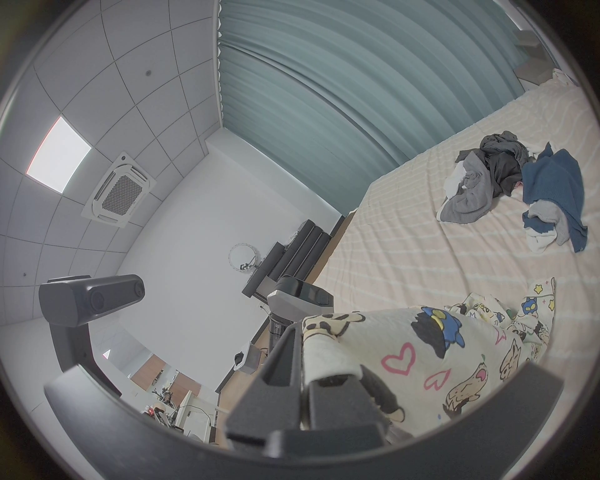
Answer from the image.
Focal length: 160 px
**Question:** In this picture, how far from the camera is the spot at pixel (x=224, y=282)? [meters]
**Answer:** 2.61

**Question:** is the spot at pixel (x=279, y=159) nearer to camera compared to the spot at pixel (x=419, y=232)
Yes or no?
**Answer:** no

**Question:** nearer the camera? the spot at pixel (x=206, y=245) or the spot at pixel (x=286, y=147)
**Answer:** spot at pixel (x=286, y=147)

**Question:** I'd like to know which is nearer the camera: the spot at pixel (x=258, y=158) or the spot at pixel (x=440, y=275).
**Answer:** spot at pixel (x=440, y=275)

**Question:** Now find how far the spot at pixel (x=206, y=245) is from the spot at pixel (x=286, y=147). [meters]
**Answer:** 2.11

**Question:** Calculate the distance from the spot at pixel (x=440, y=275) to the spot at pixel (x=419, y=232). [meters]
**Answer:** 0.25

